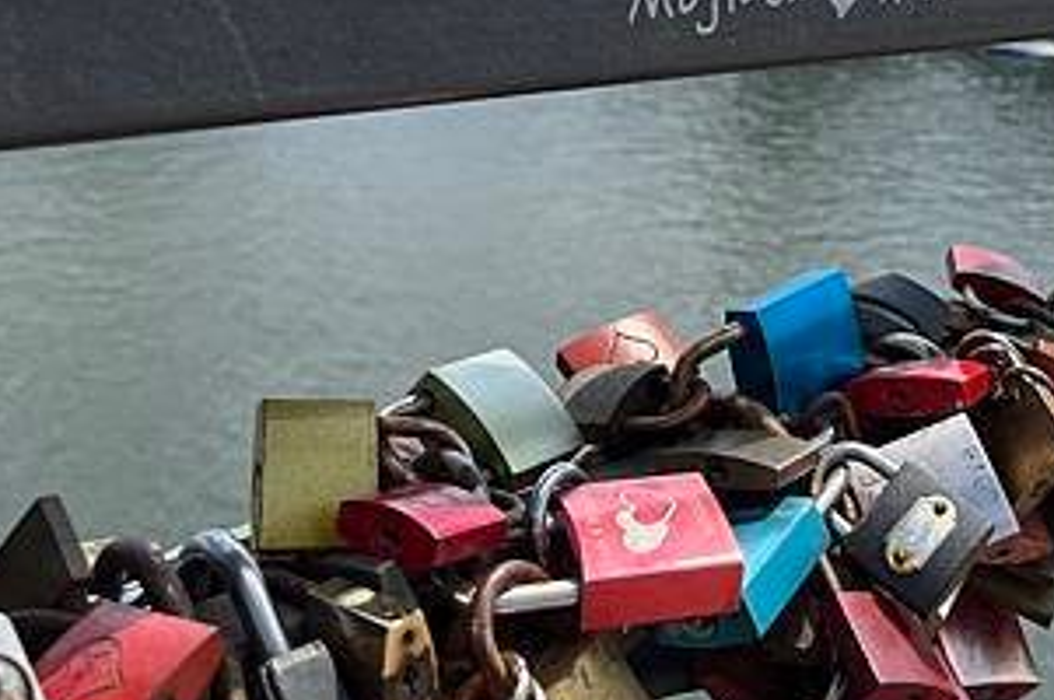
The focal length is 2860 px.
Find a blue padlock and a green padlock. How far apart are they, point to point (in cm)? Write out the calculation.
Blue padlock: pixel (761, 575), depth ~ 65.1 cm
Green padlock: pixel (502, 411), depth ~ 67.2 cm
Offset across the image ~ 7.0 cm
Depth offset = 67.2 - 65.1 = 2.1 cm
Distance = sqrt(offset across the image**2 + depth offset**2) = sqrt(7.0**2 + 2.1**2) = 7.3 cm
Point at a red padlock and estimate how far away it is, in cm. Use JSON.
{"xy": [127, 687], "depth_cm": 55.3}
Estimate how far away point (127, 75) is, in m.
0.534
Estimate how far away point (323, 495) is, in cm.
62.0
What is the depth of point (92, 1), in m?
0.529
